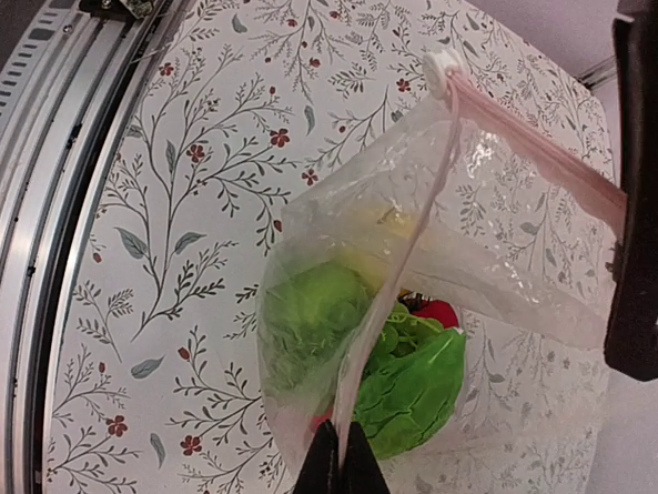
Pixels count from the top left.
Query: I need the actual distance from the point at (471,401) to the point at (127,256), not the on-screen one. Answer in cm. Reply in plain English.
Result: Roughly 36.0 cm.
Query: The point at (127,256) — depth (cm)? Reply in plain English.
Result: Roughly 27.3 cm.
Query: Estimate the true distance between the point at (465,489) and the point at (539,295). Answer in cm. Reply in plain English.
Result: Estimated: 24.8 cm.
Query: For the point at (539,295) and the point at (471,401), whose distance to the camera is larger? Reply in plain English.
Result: Looks like the point at (539,295).
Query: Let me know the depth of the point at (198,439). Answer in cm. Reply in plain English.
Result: About 26.9 cm from the camera.
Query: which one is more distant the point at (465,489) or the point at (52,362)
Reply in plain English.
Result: The farther one is the point at (465,489).
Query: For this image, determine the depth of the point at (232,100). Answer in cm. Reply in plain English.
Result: Somewhere near 32.2 cm.
